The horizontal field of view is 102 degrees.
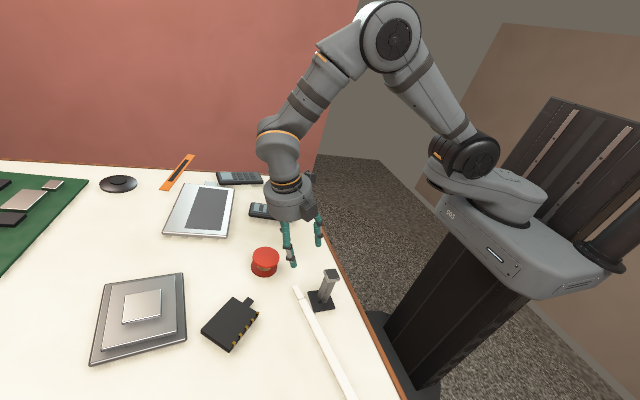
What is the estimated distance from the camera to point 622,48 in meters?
1.586

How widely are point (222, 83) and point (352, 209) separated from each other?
1437 mm

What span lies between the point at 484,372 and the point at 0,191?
6.733ft

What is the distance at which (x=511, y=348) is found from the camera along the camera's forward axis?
1.575 metres

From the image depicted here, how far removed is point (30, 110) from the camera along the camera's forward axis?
1506 millimetres

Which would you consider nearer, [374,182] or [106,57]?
[106,57]

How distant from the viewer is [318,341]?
53.6cm

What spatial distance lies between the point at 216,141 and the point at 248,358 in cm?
175.9

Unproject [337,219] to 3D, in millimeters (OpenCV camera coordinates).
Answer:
(147, 164, 2205)

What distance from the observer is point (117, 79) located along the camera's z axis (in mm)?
1549

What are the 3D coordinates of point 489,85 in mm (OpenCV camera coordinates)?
(1506, -1017, 2325)

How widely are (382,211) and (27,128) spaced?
8.442ft

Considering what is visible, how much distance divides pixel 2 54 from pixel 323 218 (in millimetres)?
2056

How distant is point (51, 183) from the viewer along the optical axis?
68.3cm

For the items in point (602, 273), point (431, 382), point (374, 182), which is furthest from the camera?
point (374, 182)

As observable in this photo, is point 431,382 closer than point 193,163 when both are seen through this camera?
Yes

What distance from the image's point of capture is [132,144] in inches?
70.11

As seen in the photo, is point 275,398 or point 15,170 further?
point 15,170

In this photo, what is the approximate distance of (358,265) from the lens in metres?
1.819

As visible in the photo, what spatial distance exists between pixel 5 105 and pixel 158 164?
778mm

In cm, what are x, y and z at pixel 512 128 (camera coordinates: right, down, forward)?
(157.7, -58.6, 214.4)

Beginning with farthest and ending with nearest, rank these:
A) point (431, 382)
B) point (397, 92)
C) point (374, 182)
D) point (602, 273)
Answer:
point (374, 182) → point (431, 382) → point (602, 273) → point (397, 92)

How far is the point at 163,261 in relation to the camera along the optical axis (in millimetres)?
603
